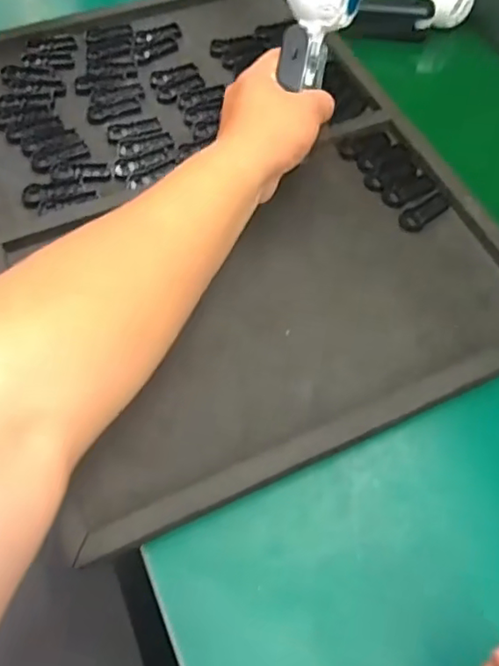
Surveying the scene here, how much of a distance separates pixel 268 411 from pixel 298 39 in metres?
0.301

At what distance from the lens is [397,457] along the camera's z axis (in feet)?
1.459

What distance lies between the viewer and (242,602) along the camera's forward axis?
1.322 ft

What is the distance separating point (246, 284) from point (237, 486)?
17.1 centimetres

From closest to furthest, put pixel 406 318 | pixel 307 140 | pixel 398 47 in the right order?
pixel 307 140, pixel 406 318, pixel 398 47

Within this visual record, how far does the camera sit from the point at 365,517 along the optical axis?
42.8 centimetres

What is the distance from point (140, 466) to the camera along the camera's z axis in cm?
42.2

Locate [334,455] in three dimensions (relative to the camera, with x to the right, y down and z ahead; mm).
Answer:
(62, 89, 440)

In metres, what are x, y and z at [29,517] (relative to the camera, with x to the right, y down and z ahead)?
(-0.100, 0.083, 0.273)

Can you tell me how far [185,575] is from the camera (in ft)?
1.327

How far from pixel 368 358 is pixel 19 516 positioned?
0.292 m

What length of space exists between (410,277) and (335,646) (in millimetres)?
292

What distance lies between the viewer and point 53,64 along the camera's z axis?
0.613 meters

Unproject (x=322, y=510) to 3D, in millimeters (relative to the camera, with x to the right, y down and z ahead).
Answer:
(52, 125, 427)

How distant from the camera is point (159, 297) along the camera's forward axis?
0.354 meters

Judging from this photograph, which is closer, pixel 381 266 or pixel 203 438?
pixel 203 438

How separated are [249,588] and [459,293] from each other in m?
0.294

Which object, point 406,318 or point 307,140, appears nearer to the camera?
point 307,140

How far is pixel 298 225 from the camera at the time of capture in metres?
0.533

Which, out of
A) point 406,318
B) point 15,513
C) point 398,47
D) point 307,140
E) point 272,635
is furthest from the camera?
point 398,47

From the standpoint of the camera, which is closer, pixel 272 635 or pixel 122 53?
pixel 272 635

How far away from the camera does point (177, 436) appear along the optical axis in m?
0.438

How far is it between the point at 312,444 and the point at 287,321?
4.22 inches
